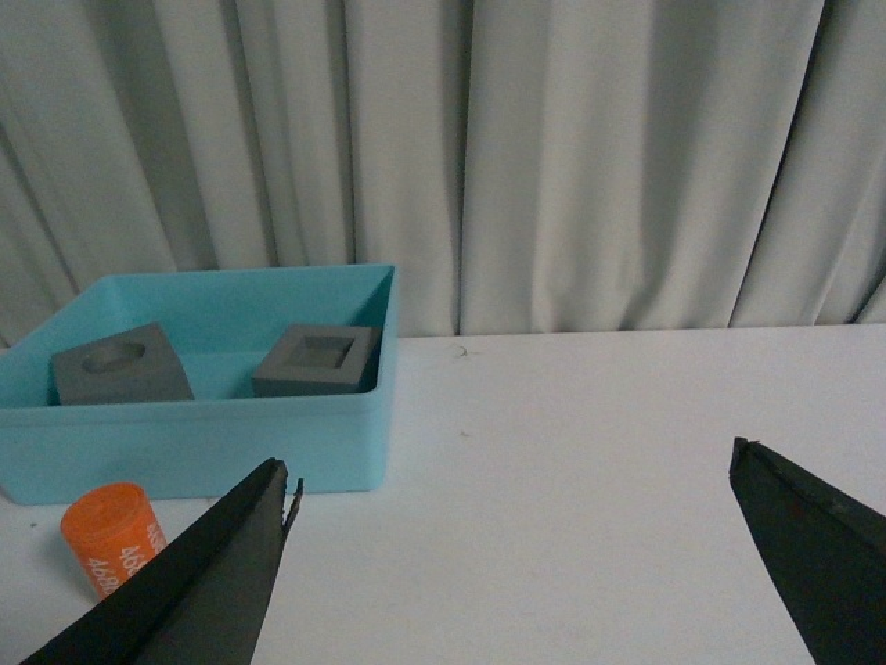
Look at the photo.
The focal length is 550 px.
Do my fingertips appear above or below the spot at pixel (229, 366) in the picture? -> below
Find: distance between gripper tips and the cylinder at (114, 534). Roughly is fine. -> approximately 12 in
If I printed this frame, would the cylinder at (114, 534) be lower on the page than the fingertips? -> yes
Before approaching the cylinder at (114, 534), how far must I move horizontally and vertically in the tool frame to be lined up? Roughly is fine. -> left: 8 in, then down: 7 in
